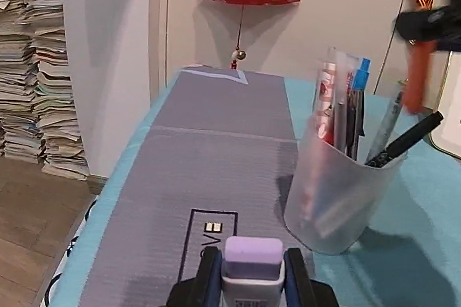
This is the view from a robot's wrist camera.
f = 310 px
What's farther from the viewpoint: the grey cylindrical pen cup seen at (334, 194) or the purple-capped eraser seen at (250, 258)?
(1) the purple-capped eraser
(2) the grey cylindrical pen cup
(2)
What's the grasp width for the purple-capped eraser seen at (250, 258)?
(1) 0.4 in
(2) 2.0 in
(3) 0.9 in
(3)
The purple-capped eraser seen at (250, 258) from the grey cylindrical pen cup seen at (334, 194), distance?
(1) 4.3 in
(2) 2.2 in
(1)
